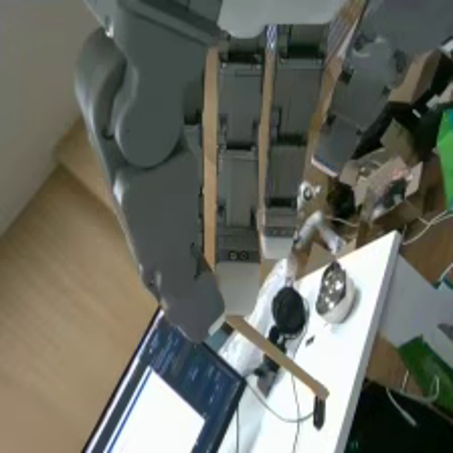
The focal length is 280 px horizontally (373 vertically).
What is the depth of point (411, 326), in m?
0.652
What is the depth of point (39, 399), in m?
2.171
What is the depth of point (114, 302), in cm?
243.5
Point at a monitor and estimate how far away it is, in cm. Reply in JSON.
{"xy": [174, 393], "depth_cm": 82.1}
